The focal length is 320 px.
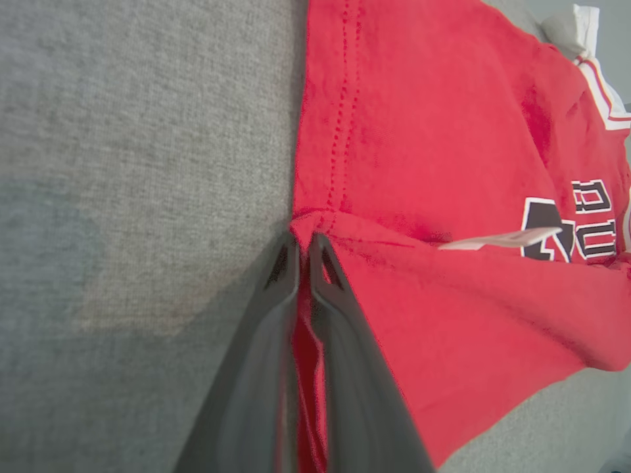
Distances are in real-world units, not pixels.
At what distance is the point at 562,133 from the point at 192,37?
0.229 metres

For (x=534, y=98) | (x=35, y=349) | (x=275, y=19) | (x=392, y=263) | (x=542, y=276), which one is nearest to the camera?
(x=35, y=349)

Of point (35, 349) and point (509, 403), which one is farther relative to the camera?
point (509, 403)

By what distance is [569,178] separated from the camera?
8.70 inches

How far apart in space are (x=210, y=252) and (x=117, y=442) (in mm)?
48

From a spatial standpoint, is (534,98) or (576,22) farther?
(576,22)

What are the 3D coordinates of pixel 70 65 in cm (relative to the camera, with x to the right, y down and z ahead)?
(-5.2, -3.7, 6.2)

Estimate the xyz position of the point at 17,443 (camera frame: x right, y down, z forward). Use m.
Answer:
(-0.059, 0.042, 0.057)

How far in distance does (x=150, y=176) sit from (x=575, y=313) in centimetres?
22.2

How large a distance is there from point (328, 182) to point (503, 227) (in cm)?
11.3

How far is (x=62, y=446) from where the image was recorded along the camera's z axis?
0.203 feet

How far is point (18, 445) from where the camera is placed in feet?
0.188

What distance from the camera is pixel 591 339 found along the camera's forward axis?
0.644 ft

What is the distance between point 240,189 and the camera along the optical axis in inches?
3.36

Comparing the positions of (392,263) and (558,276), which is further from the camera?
(558,276)

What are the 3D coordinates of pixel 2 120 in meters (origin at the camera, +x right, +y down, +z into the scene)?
(-0.061, -0.023, 0.055)

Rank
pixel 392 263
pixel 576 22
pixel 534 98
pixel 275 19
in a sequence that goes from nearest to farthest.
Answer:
pixel 275 19
pixel 392 263
pixel 534 98
pixel 576 22

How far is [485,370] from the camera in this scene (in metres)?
0.155

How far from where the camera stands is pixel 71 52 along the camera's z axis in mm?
62

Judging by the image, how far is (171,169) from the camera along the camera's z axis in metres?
0.074

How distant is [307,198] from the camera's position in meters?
0.099

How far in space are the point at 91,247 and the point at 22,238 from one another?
12 millimetres
